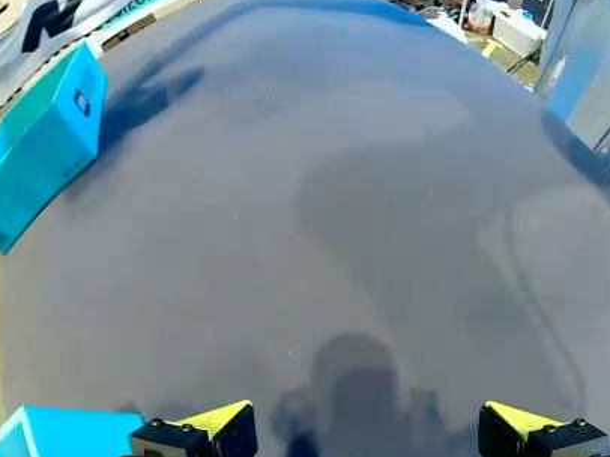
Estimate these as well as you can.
Distance between the spot at pixel (179, 74) and the spot at pixel (110, 340) please
I need it in inches. Reply in plain English.
Answer: That's roughly 18.4 inches.
Quick one: depth of the spot at pixel (202, 329)? I need it in inches. Reply in plain English.
Answer: It's about 10.8 inches away.
camera to the spot at pixel (365, 354) distance pls
I need it in inches. Reply in plain English.
Answer: I'd say 9.4 inches.
Guess how far the spot at pixel (313, 115) is from the lens. I need it in inches. Reply in plain English.
Answer: Estimated at 15.2 inches.
